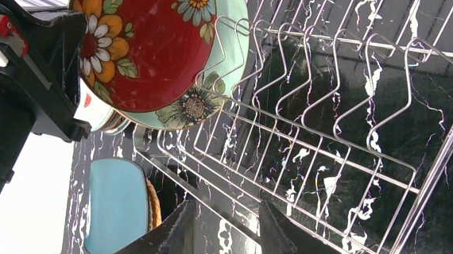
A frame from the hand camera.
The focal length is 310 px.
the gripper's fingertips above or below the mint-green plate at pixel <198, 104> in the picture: Below.
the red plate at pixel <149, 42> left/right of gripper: Left.
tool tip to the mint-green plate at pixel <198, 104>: 264 mm.
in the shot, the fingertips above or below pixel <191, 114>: Below.
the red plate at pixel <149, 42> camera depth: 299 mm.
